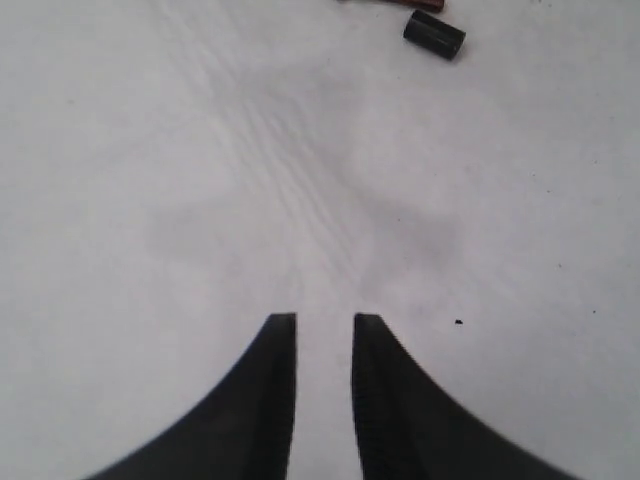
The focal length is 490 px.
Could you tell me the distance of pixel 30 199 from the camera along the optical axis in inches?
14.48

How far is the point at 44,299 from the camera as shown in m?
0.34

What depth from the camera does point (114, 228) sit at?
35.6 centimetres

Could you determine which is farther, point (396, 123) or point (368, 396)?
point (396, 123)

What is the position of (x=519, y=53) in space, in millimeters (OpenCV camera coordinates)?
(135, -112, 339)

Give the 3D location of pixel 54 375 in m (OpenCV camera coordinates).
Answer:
(-0.169, 0.100, 0.318)

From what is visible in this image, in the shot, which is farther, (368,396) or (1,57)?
(1,57)

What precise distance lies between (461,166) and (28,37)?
0.32 meters

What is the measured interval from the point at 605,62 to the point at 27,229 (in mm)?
420

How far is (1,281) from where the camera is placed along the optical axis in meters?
0.35

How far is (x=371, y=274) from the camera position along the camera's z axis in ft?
1.08

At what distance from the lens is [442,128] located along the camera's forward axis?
334mm

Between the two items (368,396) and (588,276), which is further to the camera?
(588,276)

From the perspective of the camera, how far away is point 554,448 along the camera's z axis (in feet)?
0.93

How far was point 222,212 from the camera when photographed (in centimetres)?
34.3

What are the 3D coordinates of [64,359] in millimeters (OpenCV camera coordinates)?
(-165, 91, 321)

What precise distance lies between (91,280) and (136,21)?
7.38 inches

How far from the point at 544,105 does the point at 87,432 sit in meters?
0.36

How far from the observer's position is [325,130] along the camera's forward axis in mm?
322

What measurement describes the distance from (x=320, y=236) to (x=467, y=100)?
13.6cm

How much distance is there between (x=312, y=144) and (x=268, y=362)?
241mm
